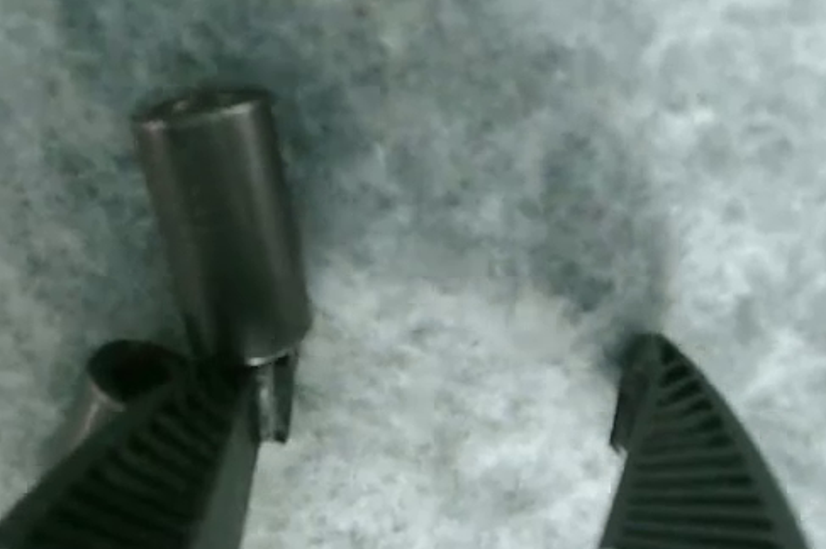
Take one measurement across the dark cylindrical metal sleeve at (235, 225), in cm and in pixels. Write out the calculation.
Physical size ≈ 1.7 cm
Edge pixels: (163, 240), (294, 213)
Size in pixels = √((294 − 163)² + (240 − 213)²) = 134 px
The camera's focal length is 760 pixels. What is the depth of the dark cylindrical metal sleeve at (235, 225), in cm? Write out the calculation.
Depth = focal length × physical size / size in pixels = 760 × 1.7 / 134 = 9.6 cm
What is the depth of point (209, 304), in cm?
10.1
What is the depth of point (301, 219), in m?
0.103
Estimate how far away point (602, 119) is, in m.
0.097
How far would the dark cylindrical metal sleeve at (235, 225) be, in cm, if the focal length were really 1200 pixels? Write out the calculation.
Depth = focal length × physical size / size in pixels = 1200 × 1.7 / 134 = 15.2 cm
